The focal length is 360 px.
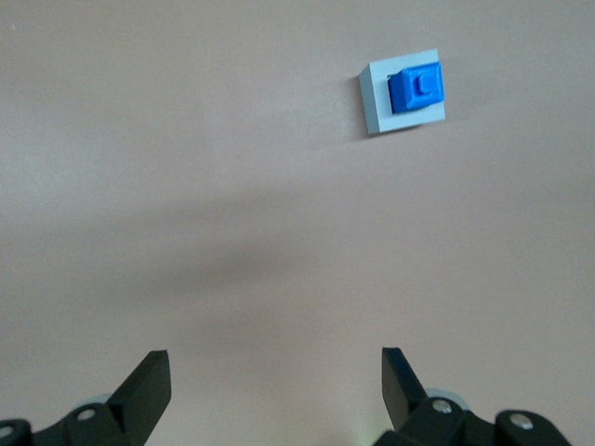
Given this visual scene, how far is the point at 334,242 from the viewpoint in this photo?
588mm

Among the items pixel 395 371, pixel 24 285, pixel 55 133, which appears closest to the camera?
pixel 395 371

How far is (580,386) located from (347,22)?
0.754 m

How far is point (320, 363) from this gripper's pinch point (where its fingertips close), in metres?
0.513

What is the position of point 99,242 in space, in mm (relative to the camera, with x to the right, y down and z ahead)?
(-330, 30, 580)

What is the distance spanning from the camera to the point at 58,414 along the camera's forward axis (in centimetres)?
63.5

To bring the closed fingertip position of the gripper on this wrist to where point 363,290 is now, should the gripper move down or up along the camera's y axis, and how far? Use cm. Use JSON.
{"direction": "down", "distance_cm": 5.9}

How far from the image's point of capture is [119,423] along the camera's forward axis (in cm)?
11.0

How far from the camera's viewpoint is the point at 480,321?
2.035ft

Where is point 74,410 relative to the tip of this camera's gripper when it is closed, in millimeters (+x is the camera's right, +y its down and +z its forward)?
(-52, -2, -58)

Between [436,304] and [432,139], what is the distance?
0.906 ft

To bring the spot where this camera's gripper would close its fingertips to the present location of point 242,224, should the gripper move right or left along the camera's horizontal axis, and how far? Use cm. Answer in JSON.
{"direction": "left", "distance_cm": 8.6}

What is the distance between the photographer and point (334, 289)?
60.2 centimetres

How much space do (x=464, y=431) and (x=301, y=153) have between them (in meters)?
0.500

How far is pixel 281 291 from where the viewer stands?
60.1 centimetres

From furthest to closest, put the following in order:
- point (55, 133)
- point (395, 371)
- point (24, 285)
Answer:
point (24, 285)
point (55, 133)
point (395, 371)

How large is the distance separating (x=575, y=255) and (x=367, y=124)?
1.377 feet

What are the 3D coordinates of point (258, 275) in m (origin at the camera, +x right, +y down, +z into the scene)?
(-0.071, 0.086, 0.595)

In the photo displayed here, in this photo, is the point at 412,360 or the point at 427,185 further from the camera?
the point at 412,360

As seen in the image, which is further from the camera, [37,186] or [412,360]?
[412,360]

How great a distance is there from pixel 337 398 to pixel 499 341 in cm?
30.4

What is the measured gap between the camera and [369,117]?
0.527 m

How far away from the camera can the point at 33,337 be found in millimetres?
608

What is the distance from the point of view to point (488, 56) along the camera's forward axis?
54.1cm

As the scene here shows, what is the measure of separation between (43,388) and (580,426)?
981mm

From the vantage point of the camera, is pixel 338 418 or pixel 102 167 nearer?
pixel 102 167

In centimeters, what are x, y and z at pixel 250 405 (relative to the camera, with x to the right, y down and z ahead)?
(-9.2, 32.8, 64.1)
